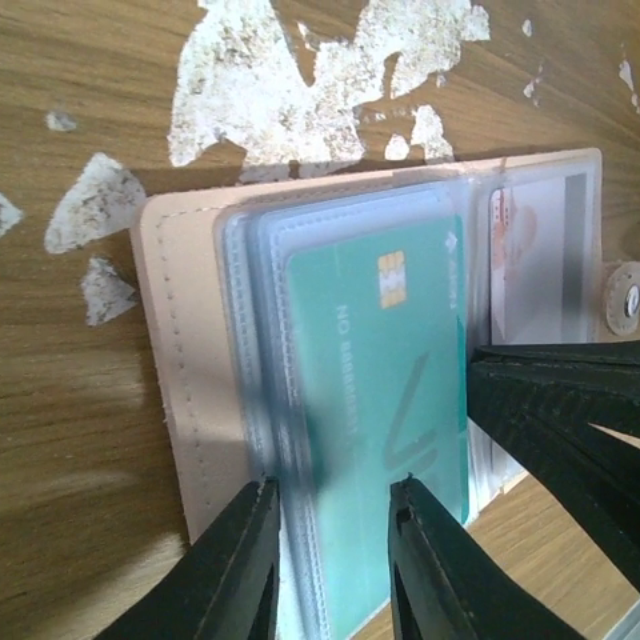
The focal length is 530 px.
Input: State the gripper-frame displacement from the fingertips to the teal card.
A. right: 9 millimetres, up: 31 millimetres, forward: 26 millimetres
B. right: 9 millimetres, down: 31 millimetres, forward: 26 millimetres
Output: A. right: 9 millimetres, up: 31 millimetres, forward: 26 millimetres
